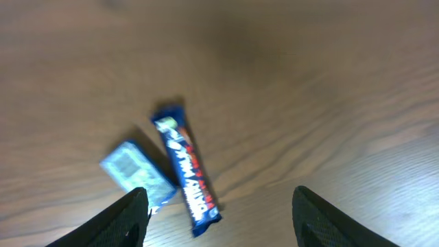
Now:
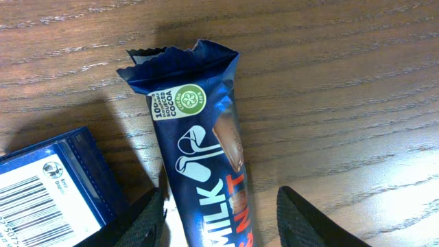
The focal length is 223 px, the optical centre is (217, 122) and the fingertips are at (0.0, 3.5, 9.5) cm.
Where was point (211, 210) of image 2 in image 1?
[182, 159]
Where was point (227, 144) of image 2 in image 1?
[185, 136]
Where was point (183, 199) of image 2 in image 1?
[172, 156]
